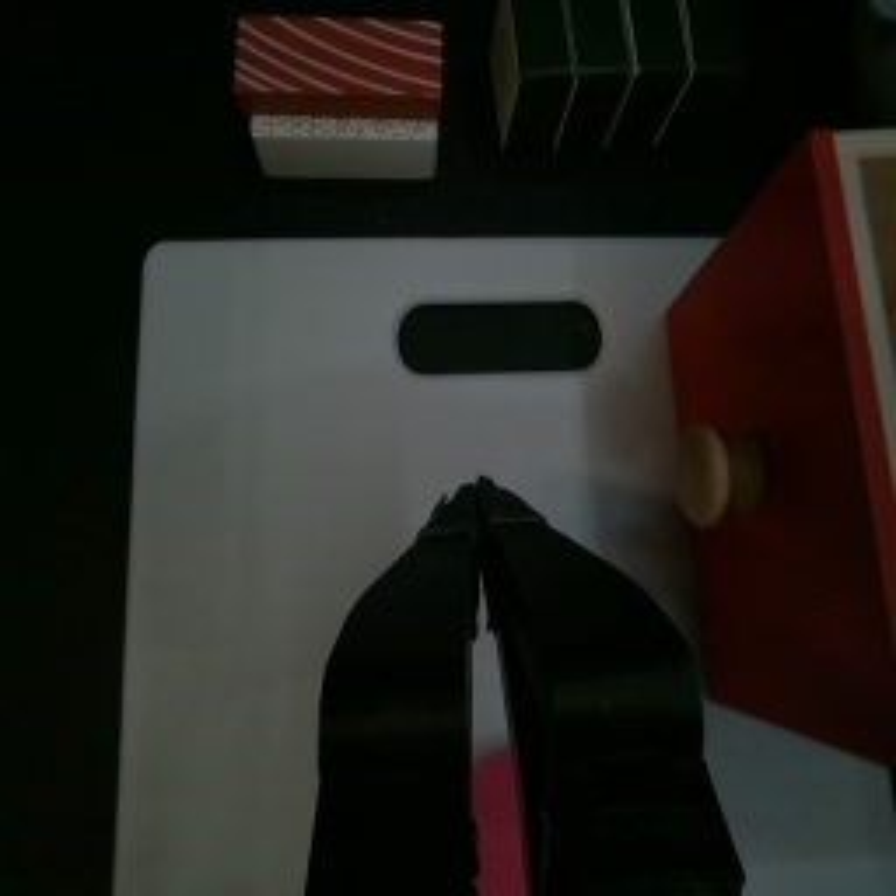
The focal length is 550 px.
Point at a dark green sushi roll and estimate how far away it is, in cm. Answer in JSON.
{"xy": [593, 50], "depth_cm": 20.7}
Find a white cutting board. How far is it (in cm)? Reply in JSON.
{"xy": [246, 526], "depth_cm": 20.7}
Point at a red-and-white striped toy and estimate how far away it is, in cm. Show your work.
Pixel: (344, 78)
Endpoints: (238, 95), (437, 100)
Span in the image = sqrt((437 - 238)**2 + (100 - 95)**2) = 199 px
Real span ~ 7.6 cm
Distance = focal length * real span / span in the image = 550 * 7.6 / 199 = 21.0 cm
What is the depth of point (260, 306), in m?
0.22
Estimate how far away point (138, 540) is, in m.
0.20
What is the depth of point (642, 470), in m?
0.22
